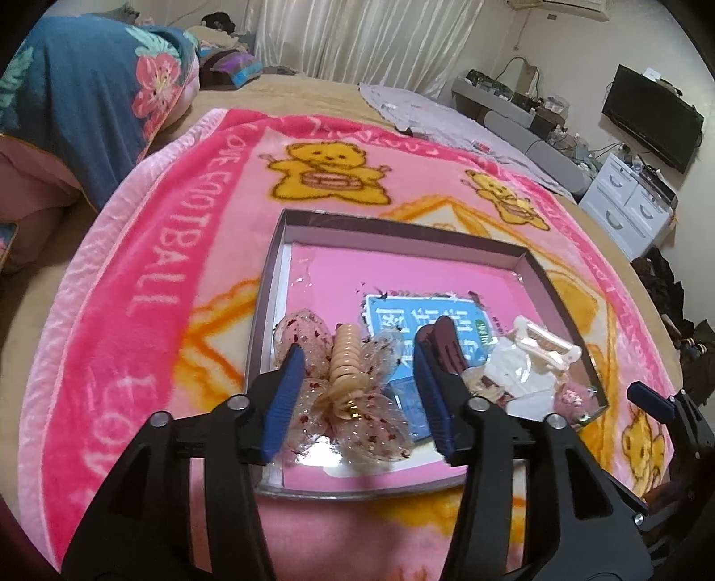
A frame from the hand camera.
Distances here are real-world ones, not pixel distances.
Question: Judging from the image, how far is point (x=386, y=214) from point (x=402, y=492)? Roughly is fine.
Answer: 30 centimetres.

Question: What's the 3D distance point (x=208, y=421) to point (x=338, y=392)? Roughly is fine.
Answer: 8 centimetres.

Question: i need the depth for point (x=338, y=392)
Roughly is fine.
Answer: 14 centimetres.

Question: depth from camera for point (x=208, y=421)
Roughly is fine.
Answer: 7 centimetres.

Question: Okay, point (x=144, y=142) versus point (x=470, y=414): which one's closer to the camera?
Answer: Point (x=470, y=414).

